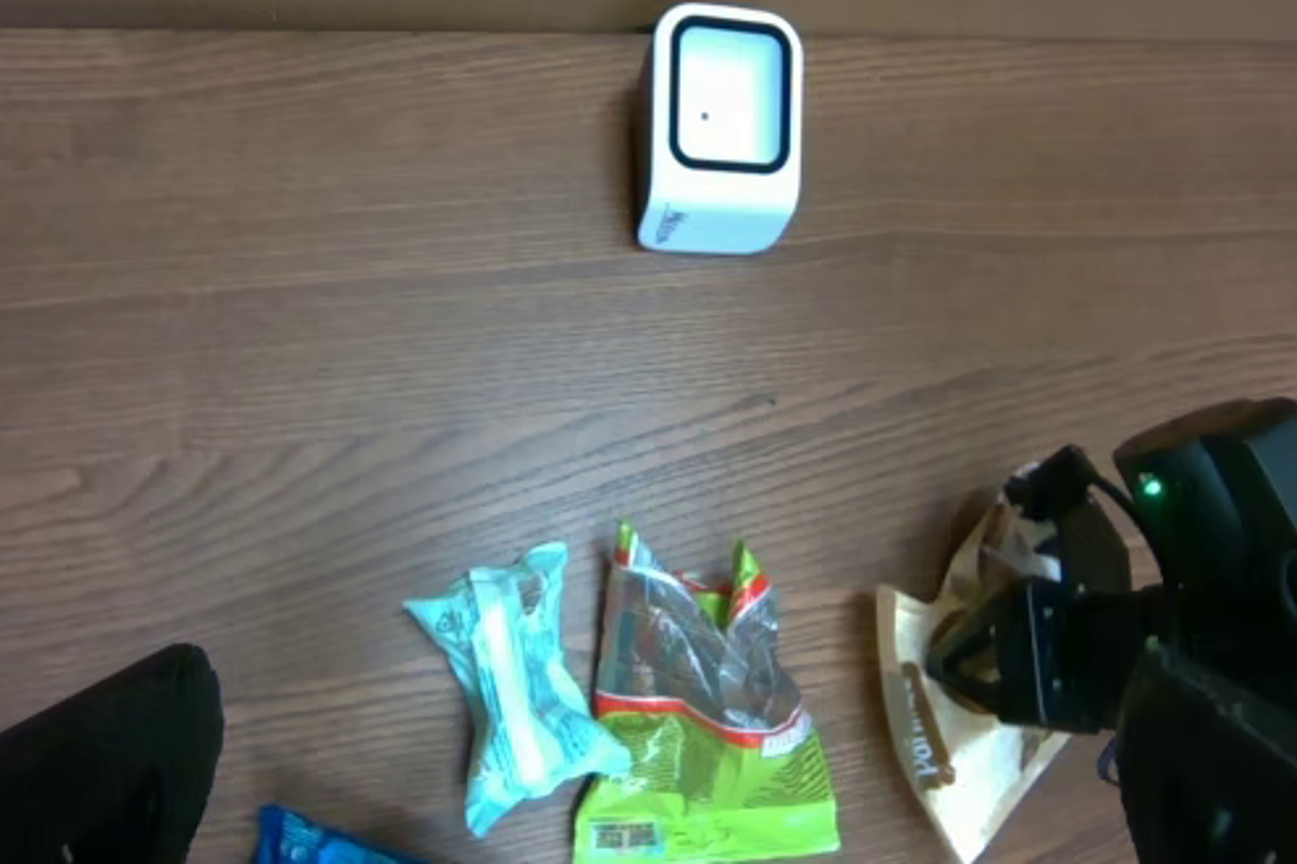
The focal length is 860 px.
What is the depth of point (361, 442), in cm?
46.0
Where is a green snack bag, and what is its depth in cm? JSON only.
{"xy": [720, 797], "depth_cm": 42.9}
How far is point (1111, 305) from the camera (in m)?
0.613
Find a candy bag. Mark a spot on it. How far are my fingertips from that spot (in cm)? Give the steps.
Where the fingertips would meet: at (649, 695), depth ≈ 9.5 cm
Candy bag: at (492, 618), depth ≈ 40.8 cm
Forward = object depth - fingertip depth = 40.8 - 9.5 = 31.3 cm
Right of the fingertips ≈ -7.8 cm
Down from the fingertips ≈ 7.4 cm
Distance = sqrt(forward^2 + right^2 + down^2) = sqrt(31.3^2 + (-7.8)^2 + 7.4^2) = 33.1 cm
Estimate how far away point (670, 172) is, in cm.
47.8
